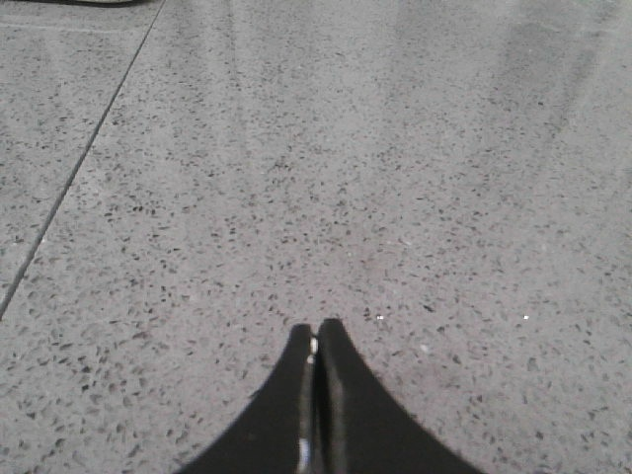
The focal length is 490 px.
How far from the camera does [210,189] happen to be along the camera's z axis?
0.209m

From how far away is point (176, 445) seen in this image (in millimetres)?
129

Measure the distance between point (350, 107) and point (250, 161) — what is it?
0.258 feet

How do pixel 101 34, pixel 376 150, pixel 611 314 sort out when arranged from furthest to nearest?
pixel 101 34, pixel 376 150, pixel 611 314

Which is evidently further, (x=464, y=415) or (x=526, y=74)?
(x=526, y=74)

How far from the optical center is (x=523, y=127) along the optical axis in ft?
0.902

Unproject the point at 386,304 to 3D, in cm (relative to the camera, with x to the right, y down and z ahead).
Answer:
(2.6, 2.8, 17.1)

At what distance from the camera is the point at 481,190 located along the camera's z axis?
0.227 meters

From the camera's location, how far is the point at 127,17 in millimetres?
339

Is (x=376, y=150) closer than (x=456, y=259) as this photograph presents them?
No

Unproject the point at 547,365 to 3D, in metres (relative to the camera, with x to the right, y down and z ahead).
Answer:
(0.076, 0.045, 0.159)

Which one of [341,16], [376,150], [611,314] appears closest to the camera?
[611,314]

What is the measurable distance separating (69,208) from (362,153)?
133 mm

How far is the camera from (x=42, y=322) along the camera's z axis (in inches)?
6.01

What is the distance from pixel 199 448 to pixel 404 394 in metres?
0.060

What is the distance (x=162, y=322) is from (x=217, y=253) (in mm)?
35

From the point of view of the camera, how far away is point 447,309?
6.77 inches

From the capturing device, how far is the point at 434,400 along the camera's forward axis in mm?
146

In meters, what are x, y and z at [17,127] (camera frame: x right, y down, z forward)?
(-0.137, -0.045, 0.228)

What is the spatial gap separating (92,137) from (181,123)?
41 millimetres

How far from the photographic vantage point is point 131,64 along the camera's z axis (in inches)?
11.36

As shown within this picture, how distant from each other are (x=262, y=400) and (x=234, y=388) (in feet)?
0.219

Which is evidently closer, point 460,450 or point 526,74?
point 460,450
